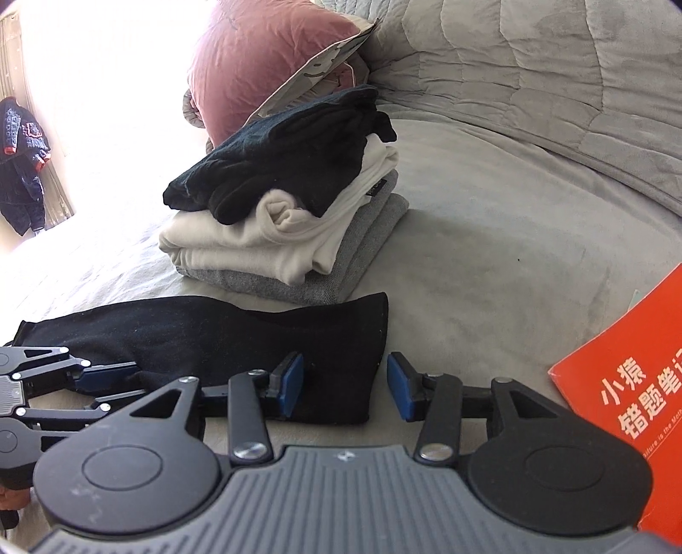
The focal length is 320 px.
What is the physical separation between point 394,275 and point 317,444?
0.428 feet

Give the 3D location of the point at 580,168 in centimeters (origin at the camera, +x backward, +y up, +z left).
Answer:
(-25.6, 12.5, -25.7)

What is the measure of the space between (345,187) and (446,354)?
11.2 cm

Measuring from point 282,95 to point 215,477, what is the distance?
2.478ft

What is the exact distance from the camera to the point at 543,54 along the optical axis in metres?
0.253

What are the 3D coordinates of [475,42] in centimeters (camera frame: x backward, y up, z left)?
(-34.8, 36.5, -20.1)

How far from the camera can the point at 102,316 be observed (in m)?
0.282

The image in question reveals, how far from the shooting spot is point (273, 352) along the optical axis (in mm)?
170

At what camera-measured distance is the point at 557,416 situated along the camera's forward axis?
0.061 metres

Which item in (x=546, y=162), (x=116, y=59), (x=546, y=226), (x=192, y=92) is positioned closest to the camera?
(x=546, y=226)

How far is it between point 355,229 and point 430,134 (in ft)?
0.994

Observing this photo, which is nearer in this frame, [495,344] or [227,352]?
[495,344]

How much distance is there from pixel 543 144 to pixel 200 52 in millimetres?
740

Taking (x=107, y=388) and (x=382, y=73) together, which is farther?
(x=382, y=73)

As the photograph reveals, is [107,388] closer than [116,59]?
Yes

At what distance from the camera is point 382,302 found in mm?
194

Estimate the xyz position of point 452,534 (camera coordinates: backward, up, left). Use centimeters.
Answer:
(-3.5, -3.8, -1.7)

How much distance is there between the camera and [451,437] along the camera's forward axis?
0.200 feet

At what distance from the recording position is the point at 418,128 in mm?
471

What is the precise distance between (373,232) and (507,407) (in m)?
0.196

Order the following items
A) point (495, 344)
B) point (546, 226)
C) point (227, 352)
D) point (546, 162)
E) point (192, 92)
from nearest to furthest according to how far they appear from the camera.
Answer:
1. point (495, 344)
2. point (227, 352)
3. point (546, 226)
4. point (546, 162)
5. point (192, 92)

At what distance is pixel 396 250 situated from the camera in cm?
25.2

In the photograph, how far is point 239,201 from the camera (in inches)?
6.60
